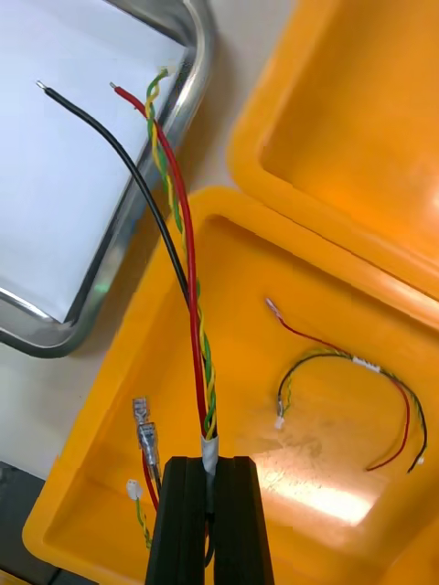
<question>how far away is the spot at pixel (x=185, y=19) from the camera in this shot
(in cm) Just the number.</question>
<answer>20.7</answer>
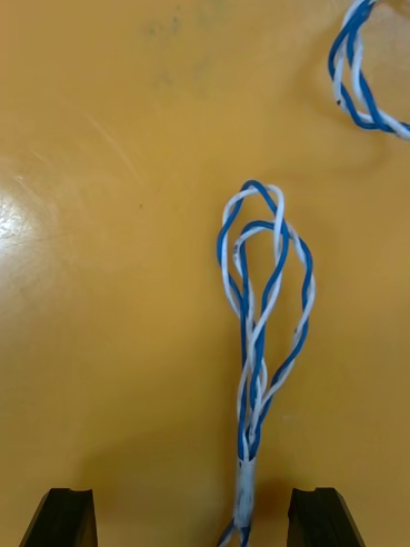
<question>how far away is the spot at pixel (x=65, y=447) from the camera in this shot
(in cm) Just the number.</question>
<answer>10.2</answer>
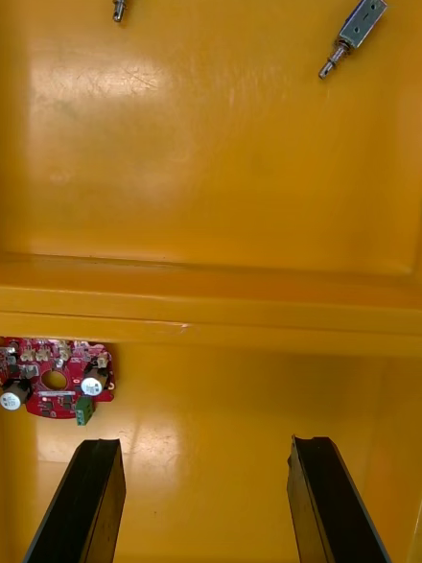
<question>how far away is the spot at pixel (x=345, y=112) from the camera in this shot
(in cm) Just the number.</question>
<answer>24.5</answer>
